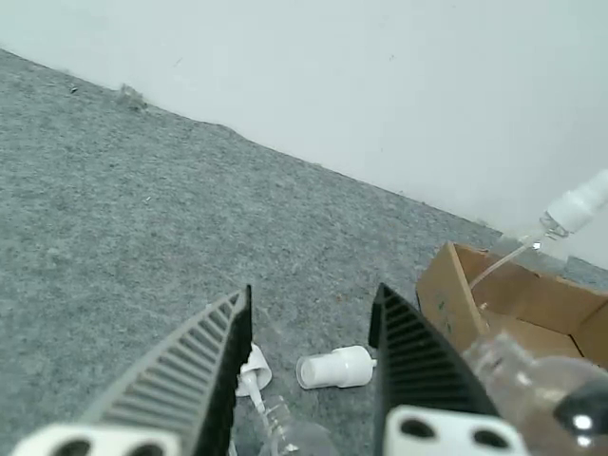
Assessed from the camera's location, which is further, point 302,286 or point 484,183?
point 484,183

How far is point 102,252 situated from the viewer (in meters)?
0.330

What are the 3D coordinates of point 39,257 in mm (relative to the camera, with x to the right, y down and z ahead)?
(-188, 18, 307)

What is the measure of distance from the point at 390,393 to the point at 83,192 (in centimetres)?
36.1

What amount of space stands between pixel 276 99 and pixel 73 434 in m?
0.486

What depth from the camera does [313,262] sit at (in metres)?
0.395

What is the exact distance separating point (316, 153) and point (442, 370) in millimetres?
481

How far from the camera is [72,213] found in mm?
351

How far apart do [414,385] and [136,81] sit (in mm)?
533

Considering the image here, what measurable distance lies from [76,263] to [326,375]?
0.196 metres

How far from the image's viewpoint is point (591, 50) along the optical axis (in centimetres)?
43.3

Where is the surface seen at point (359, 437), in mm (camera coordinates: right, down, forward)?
(35, 129, 270)

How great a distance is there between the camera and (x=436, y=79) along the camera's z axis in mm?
478

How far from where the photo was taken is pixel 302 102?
515 mm

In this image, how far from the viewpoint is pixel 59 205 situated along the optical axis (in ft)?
1.160

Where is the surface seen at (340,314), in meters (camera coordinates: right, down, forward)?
(0.031, 0.069, 0.357)

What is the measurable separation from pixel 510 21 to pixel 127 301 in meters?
0.440

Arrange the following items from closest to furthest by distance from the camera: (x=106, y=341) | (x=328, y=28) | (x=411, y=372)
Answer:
(x=411, y=372) < (x=106, y=341) < (x=328, y=28)

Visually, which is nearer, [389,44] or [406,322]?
[406,322]

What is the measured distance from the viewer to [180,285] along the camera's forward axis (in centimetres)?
32.6

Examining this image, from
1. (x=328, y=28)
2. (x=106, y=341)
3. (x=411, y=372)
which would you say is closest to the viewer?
(x=411, y=372)

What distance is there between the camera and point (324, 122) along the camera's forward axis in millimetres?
526
